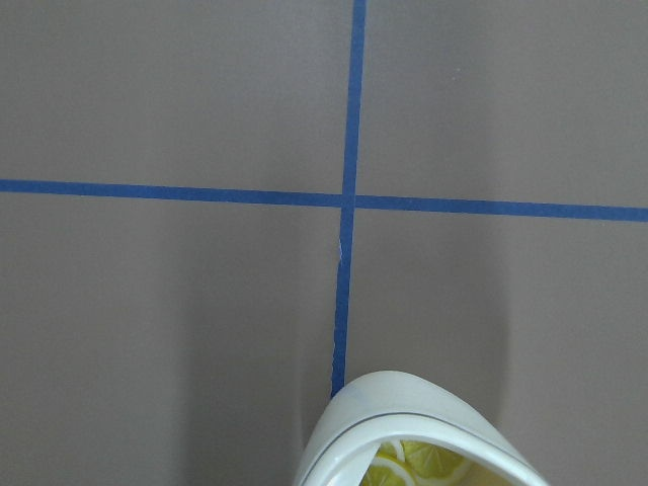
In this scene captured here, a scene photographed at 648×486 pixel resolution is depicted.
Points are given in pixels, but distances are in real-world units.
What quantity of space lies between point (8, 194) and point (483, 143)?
374mm

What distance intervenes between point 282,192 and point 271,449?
19.4 centimetres

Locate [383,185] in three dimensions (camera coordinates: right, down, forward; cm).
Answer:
(4.4, -4.2, 35.5)

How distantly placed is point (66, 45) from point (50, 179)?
10.9 centimetres

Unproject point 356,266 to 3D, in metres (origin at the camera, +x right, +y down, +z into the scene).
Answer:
(0.024, 0.019, 0.354)

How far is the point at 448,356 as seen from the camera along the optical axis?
0.347 meters

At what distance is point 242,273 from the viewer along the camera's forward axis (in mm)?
359

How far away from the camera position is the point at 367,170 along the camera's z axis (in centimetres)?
35.6

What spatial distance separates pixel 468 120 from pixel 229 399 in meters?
0.278

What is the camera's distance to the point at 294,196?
35.8 centimetres

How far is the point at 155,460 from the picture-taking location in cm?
35.7

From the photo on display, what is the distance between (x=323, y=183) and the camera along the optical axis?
1.174ft

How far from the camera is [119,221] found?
366 mm

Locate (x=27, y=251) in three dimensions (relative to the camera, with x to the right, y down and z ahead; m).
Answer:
(-0.235, 0.008, 0.370)

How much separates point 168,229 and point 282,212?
0.090 metres

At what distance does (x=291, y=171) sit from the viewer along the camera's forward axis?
360 millimetres

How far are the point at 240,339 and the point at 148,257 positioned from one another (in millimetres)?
96

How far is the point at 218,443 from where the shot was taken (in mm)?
355
